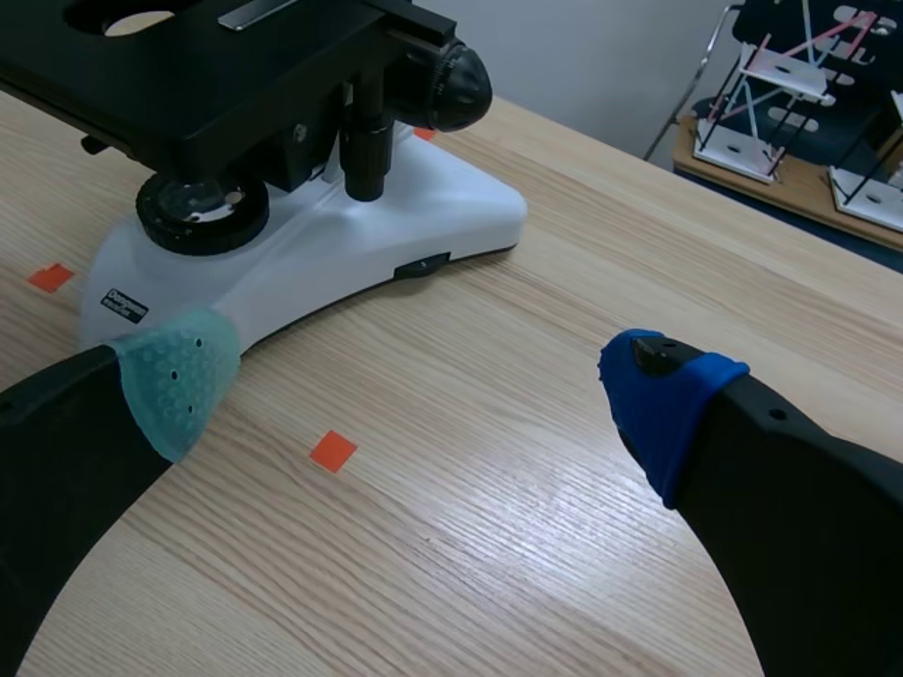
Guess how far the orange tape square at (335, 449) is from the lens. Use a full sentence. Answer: Looking through the camera, the orange tape square at (335, 449) is about 30.8cm away.
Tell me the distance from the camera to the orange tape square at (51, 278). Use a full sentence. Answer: The picture puts the orange tape square at (51, 278) at a depth of 34.2cm.
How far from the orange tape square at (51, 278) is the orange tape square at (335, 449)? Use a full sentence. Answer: The vector from the orange tape square at (335, 449) to the orange tape square at (51, 278) has a length of 21.4cm.
